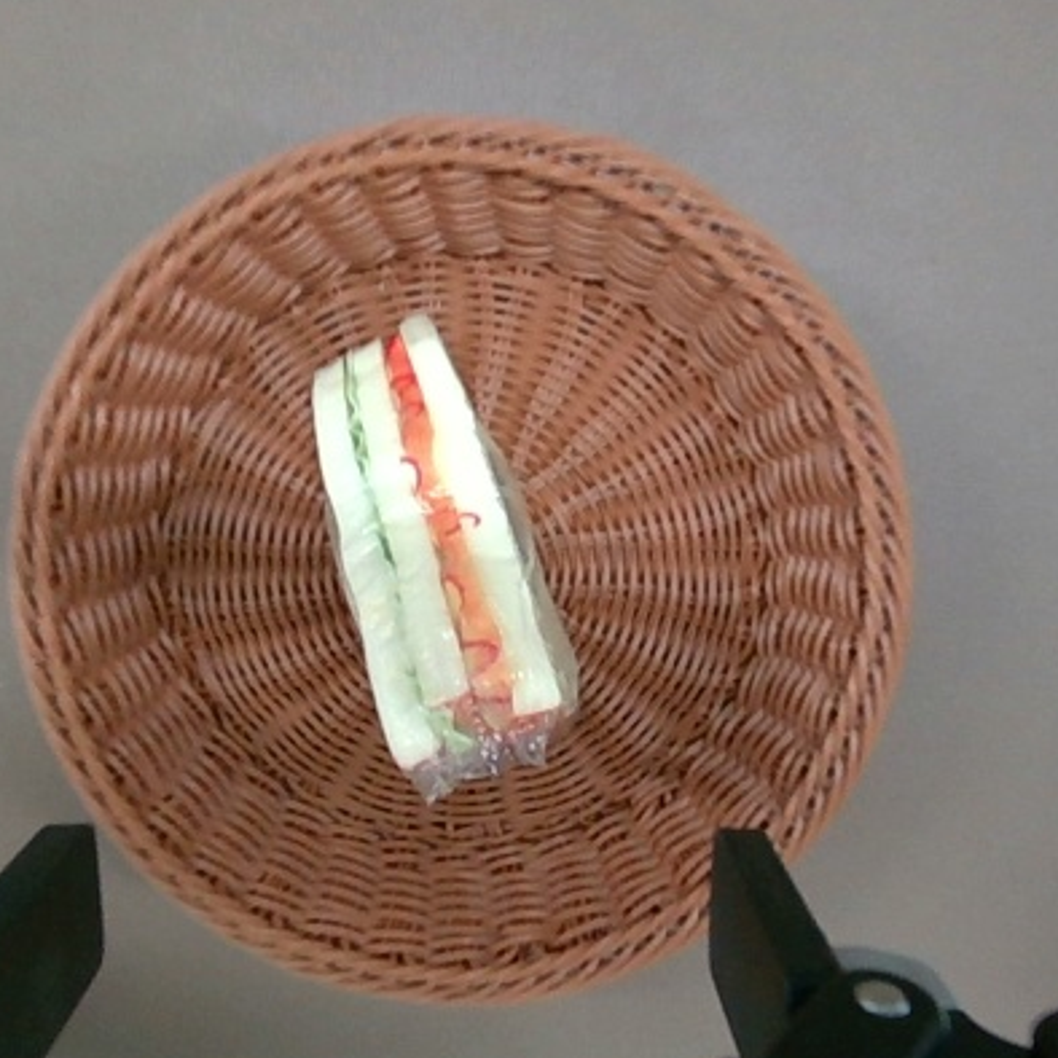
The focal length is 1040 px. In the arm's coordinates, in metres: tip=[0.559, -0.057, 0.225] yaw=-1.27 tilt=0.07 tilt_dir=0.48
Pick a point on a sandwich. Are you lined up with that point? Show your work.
Sandwich: pixel (433, 581)
Where the gripper would land: (446, 674)
Gap right in the picture ≈ -0.004 m
Gap up in the picture ≈ 0.021 m
Picture right, in the arm's axes = (cos(yaw), sin(yaw)) = (cos(-1.27), sin(-1.27)) = (0.296, -0.955)
Picture up, in the arm's axes = (-sin(yaw), cos(yaw)) = (0.955, 0.296)
Move = gap right × picture right + gap up × picture up = -0.004 × (0.296, -0.955) + 0.021 × (0.955, 0.296) = (0.019, 0.010) m
Target = tip + move = (0.559, -0.057) + (0.019, 0.010) = (0.578, -0.047) m
Distance to move = √(0.019² + 0.010²) = 0.021 m
Lined up (within 0.02 m)? 0.021 ≥ 0.02, so no
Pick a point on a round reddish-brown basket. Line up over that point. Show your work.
Round reddish-brown basket: pixel (138, 661)
Where the gripper would land: (446, 674)
Gap right in the picture ≈ -0.117 m
Gap up in the picture ≈ -0.021 m
Picture right, in the arm's axes = (cos(yaw), sin(yaw)) = (cos(-1.27), sin(-1.27)) = (0.296, -0.955)
Picture up, in the arm's axes = (-sin(yaw), cos(yaw)) = (0.955, 0.296)
Move = gap right × picture right + gap up × picture up = -0.117 × (0.296, -0.955) + (-0.021) × (0.955, 0.296) = (-0.055, 0.106) m
Target = tip + move = (0.559, -0.057) + (-0.055, 0.106) = (0.504, 0.049) m
Distance to move = √((-0.055)² + 0.106²) = 0.119 m
Lined up before the move (within 0.02 m)? 0.119 ≥ 0.02, so no
